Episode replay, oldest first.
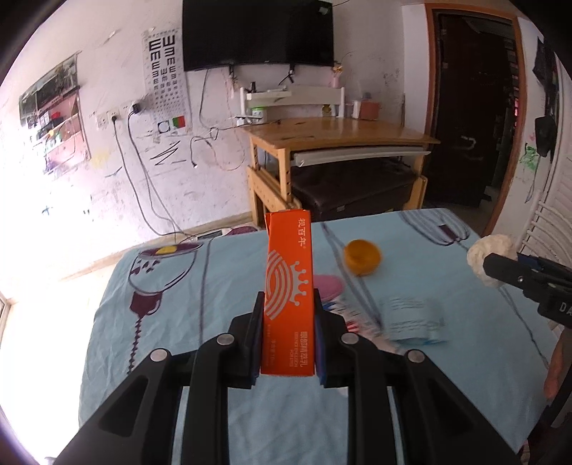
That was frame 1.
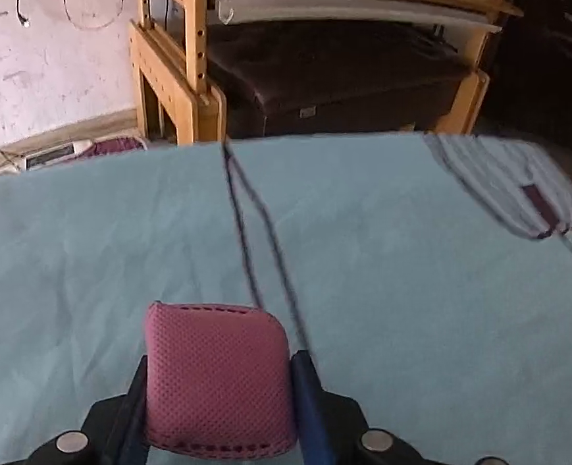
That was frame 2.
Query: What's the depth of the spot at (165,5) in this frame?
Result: roughly 1090 mm
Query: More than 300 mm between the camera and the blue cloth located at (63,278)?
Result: no
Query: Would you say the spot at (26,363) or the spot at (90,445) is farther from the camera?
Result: the spot at (26,363)
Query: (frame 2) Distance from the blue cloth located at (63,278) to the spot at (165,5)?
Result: roughly 1229 mm
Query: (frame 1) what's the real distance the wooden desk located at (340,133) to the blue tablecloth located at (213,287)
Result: roughly 967 mm
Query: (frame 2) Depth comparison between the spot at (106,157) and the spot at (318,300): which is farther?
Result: the spot at (106,157)
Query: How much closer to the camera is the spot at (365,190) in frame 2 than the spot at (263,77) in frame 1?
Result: 854 mm
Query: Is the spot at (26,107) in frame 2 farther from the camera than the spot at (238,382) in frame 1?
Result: yes
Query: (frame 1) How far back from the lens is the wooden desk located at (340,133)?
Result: roughly 927 mm
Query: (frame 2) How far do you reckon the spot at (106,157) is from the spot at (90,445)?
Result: roughly 167 mm
